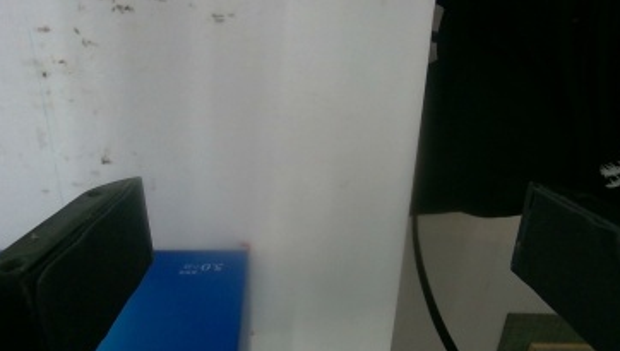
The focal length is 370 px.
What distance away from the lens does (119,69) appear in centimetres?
27.4

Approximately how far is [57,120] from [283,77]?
179mm

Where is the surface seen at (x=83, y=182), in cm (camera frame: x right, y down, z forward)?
(-18.7, 0.6, 29.7)

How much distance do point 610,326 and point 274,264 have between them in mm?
287

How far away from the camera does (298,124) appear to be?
30.3cm

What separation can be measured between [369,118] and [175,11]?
169 millimetres

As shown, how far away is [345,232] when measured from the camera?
338 millimetres

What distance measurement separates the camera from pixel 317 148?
1.020ft

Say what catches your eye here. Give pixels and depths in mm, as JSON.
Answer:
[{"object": "blue box", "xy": [180, 315], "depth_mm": 246}]

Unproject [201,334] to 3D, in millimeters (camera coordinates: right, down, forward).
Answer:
(-68, 100, 230)

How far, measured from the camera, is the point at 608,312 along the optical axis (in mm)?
72

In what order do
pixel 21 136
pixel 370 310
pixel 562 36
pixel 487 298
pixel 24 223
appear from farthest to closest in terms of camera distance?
pixel 487 298 > pixel 562 36 > pixel 370 310 > pixel 24 223 > pixel 21 136

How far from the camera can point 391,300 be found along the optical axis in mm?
366

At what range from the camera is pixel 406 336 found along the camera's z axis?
1219mm

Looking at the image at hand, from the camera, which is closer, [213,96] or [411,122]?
[213,96]

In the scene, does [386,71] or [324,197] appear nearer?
[386,71]

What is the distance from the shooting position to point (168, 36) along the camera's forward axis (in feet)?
0.89
